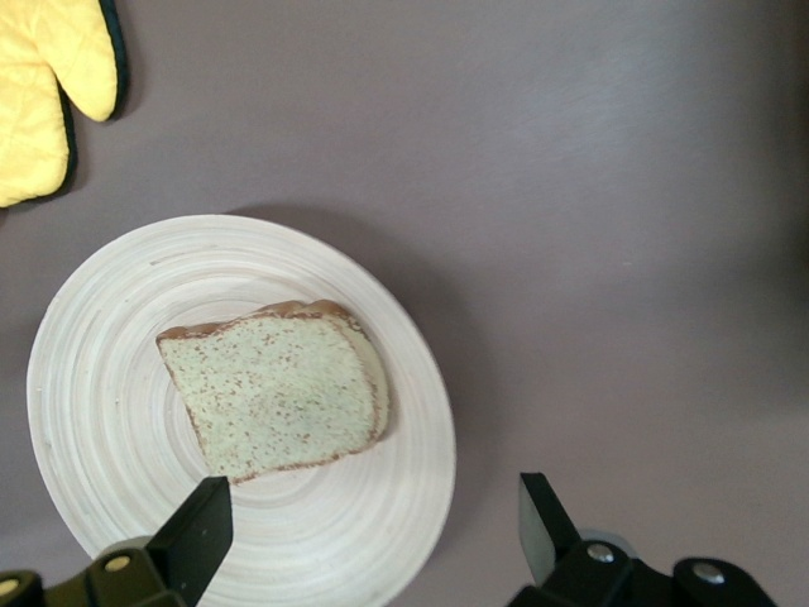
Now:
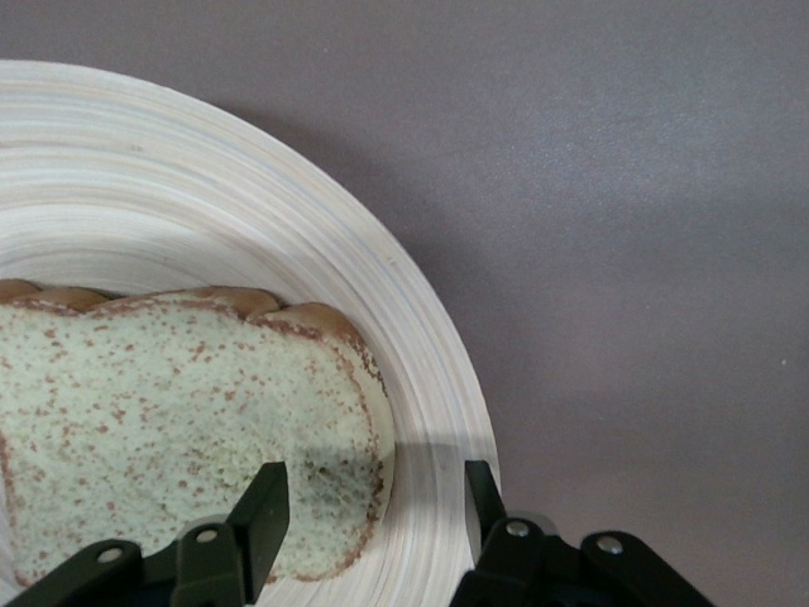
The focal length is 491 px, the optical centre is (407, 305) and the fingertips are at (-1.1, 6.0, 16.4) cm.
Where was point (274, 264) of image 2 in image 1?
[295, 285]
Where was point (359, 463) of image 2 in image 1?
[360, 378]
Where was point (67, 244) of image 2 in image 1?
[194, 302]
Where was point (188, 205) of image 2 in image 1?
[245, 266]
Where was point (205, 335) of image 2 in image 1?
[268, 330]
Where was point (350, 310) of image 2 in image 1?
[337, 299]
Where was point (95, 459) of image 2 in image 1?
[233, 410]
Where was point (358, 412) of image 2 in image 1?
[351, 351]
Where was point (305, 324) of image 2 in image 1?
[313, 311]
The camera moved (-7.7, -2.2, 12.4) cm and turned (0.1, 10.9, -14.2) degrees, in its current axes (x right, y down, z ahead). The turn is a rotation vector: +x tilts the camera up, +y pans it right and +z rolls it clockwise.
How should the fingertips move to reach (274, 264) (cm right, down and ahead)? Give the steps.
Match in image 1: (295, 285)
Lens distortion: small
With the camera's turn undone = (295, 285) rotated by (-0.1, -10.9, 14.2) degrees = (201, 244)
Shift in x = 201 − 274 = -73 px
Pixels from centre = 201 − 407 = -206 px
Depth = (focal length × move right − pixels from centre × move ahead) ÷ shift = (491 × (-7.7) − (-206) × 12.4) ÷ (-73) = (-3780.7 − (-2554.4)) ÷ (-73) = -1226.3 ÷ (-73) = 16.8 cm
Right of the camera = (x − centre x) × depth ÷ focal length = (274 − 407) × 16.8 ÷ 491 = -4.6 cm
Down from the camera = (y − centre y) × depth ÷ focal length = (264 − 305) × 16.8 ÷ 491 = -1.4 cm
Offset = (right, down, depth) − fingertips = (-4.6, -1.4, 16.8) − (-1.1, 6.0, 16.4) = (-3.5, -7.4, 0.4) cm
Between the fingers? no
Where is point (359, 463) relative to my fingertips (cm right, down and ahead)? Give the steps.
Match in image 1: (360, 378)
Lens distortion: small
With the camera's turn undone = (360, 378) rotated by (-0.1, -10.9, 14.2) degrees = (246, 356)
Shift in x = 246 − 359 = -113 px
Pixels from centre = 246 − 407 = -161 px
Depth = (focal length × move right − pixels from centre × move ahead) ÷ shift = (491 × (-7.7) − (-161) × 12.4) ÷ (-113) = (-3780.7 − (-1996.4)) ÷ (-113) = -1784.3 ÷ (-113) = 15.8 cm
Right of the camera = (x − centre x) × depth ÷ focal length = (359 − 407) × 15.8 ÷ 491 = -1.5 cm
Down from the camera = (y − centre y) × depth ÷ focal length = (463 − 305) × 15.8 ÷ 491 = 5.1 cm
Offset = (right, down, depth) − fingertips = (-1.5, 5.1, 15.8) − (-1.1, 6.0, 16.4) = (-0.4, -0.9, -0.6) cm
Between the fingers? yes
